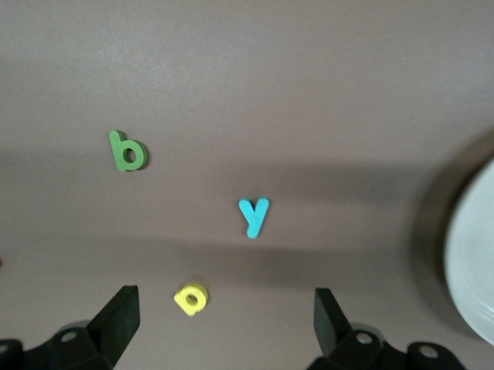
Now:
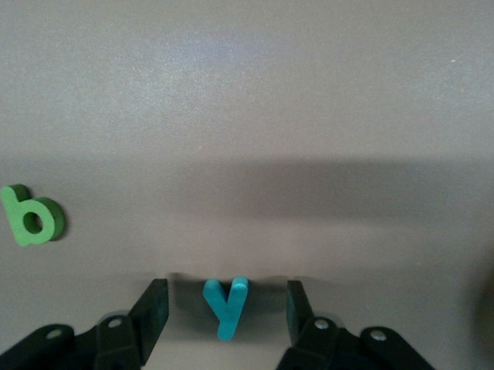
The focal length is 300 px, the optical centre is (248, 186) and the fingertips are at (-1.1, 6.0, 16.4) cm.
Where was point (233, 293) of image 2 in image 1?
[259, 205]
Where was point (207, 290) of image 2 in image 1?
[242, 203]
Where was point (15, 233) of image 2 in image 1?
[117, 162]
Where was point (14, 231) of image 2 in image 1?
[116, 161]
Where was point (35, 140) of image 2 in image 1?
[131, 101]
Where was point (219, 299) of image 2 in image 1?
[249, 209]
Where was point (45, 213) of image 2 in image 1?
[137, 149]
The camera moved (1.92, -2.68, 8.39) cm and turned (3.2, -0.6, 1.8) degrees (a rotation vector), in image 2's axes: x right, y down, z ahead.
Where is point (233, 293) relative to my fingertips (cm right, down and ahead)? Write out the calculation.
Match in image 1: (259, 205)
Lens distortion: small
Without the rotation = (259, 205) rotated by (-3.2, 0.6, -1.8) degrees = (263, 222)
Shift in y = 222 − 293 = -71 px
Pixels from centre = 222 − 186 = 36 px
Depth = (focal length × move down − pixels from centre × move ahead) ÷ shift = (300 × (-2.68) − 36 × 8.39) ÷ (-71) = (-804 − 302.04) ÷ (-71) = -1106.04 ÷ (-71) = 15.6 cm
Right of the camera = (x − centre x) × depth ÷ focal length = (233 − 248) × 15.6 ÷ 300 = -0.8 cm
Down from the camera = (y − centre y) × depth ÷ focal length = (293 − 186) × 15.6 ÷ 300 = 5.6 cm
Offset = (right, down, depth) − fingertips = (-0.8, 5.6, 15.6) − (-1.1, 6.0, 16.4) = (0.3, -0.4, -0.8) cm
Between the fingers? yes
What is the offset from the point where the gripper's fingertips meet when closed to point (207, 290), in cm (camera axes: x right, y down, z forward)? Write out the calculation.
Match in image 1: (242, 203)
Lens distortion: small
Without the rotation = (242, 203) rotated by (-3.2, 0.6, -1.8) degrees = (246, 220)
Shift in y = 220 − 290 = -70 px
Pixels from centre = 220 − 186 = 34 px
Depth = (focal length × move down − pixels from centre × move ahead) ÷ shift = (300 × (-2.68) − 34 × 8.39) ÷ (-70) = (-804 − 285.26) ÷ (-70) = -1089.26 ÷ (-70) = 15.6 cm
Right of the camera = (x − centre x) × depth ÷ focal length = (207 − 248) × 15.6 ÷ 300 = -2.1 cm
Down from the camera = (y − centre y) × depth ÷ focal length = (290 − 186) × 15.6 ÷ 300 = 5.4 cm
Offset = (right, down, depth) − fingertips = (-2.1, 5.4, 15.6) − (-1.1, 6.0, 16.4) = (-1.0, -0.6, -0.8) cm
Between the fingers? yes
